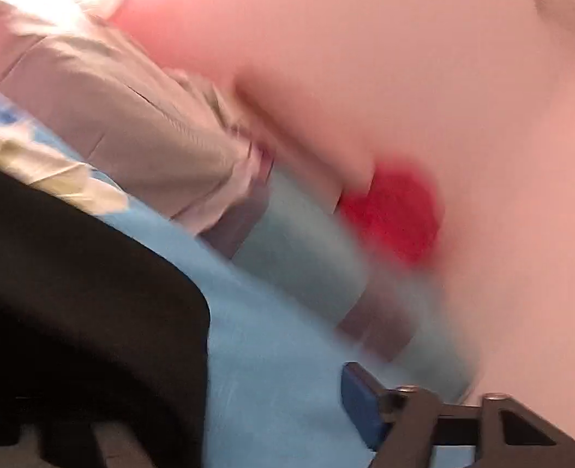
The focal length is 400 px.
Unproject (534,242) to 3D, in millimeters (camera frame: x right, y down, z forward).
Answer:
(625, 8, 907)

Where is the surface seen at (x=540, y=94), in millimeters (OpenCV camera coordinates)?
(823, -472, 1099)

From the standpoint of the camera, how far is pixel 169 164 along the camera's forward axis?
634mm

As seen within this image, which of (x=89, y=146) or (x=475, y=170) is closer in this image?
(x=89, y=146)

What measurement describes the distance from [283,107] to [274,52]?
0.959 ft

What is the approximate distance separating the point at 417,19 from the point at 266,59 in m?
0.484

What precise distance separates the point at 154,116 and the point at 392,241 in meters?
0.732

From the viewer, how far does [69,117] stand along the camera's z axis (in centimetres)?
59.8

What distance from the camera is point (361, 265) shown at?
2.566 ft

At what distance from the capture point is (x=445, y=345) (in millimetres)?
799

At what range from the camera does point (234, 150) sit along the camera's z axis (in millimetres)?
728

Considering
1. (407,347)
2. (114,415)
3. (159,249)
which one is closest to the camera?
(114,415)

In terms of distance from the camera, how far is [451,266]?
1.147 m

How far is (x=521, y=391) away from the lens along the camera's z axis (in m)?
0.689

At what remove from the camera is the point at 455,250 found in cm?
117.6

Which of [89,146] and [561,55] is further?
[561,55]

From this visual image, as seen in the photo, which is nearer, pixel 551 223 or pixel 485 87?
pixel 551 223

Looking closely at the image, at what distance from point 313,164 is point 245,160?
13.01 inches

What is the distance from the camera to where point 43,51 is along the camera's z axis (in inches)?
22.61

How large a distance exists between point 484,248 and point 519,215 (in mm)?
139

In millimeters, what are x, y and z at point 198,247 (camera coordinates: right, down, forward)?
(-63, 9, 288)

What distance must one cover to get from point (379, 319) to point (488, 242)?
536mm

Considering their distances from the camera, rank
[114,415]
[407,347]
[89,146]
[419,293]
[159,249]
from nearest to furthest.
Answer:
[114,415] < [159,249] < [89,146] < [407,347] < [419,293]
